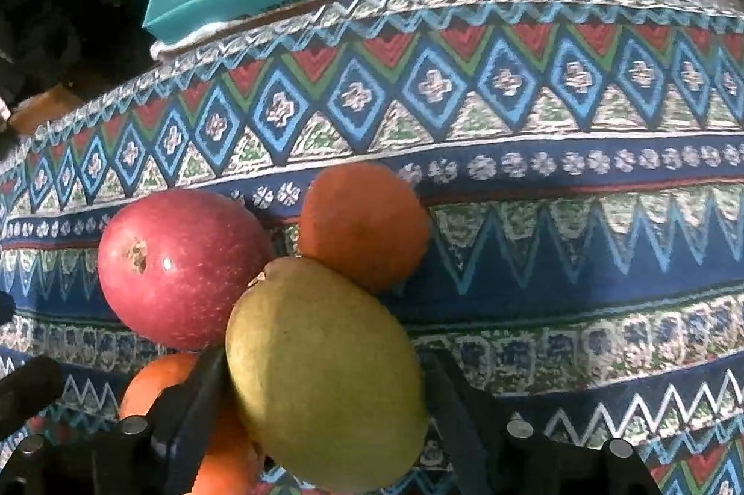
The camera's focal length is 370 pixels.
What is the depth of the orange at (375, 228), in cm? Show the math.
Physical span ≈ 4.5 cm
Endpoints: (308, 192), (423, 254)
Apparent span = sqrt((423 - 308)^2 + (254 - 192)^2) = 131 px
Distance from the camera = focal length * physical span / apparent span = 370 * 4.5 / 131 = 12.7 cm
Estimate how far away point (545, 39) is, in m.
0.129
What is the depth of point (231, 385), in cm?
10.4
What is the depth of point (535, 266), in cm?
13.1
